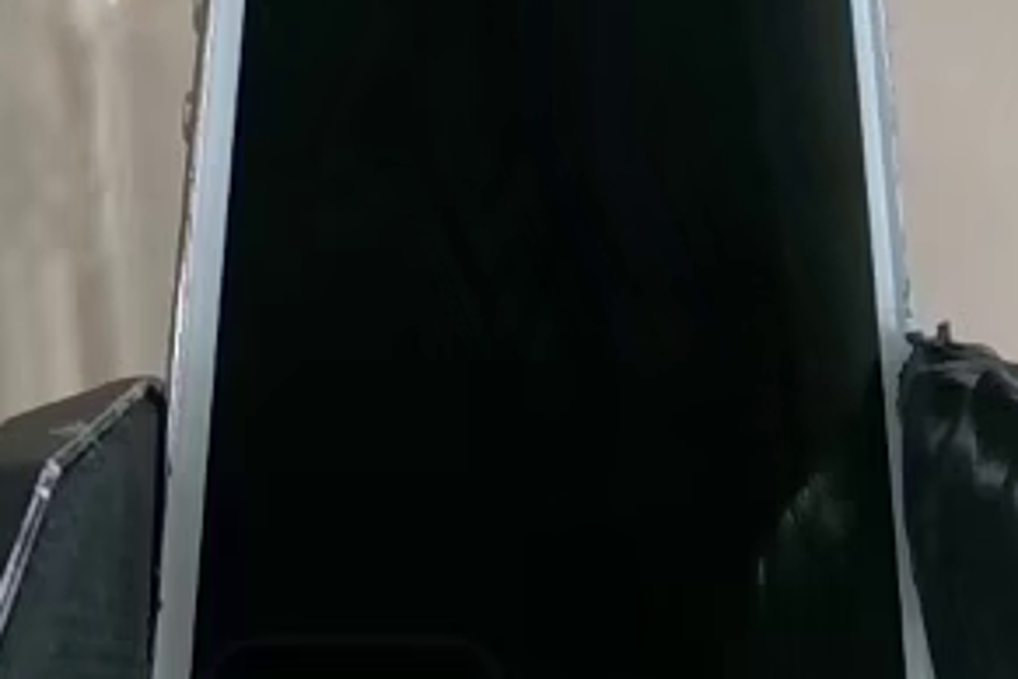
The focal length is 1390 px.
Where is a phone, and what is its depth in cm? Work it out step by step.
Position in the image: (536, 414)
Edges: (173, 425), (893, 425)
Apparent size = 893 − 173 = 720 px
True size ≈ 5.2 cm
Depth = focal length × true size ÷ apparent size = 1390 × 5.2 ÷ 720 = 10.0 cm
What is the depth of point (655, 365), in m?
0.101
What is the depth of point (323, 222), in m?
0.105
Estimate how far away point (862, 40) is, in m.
0.114
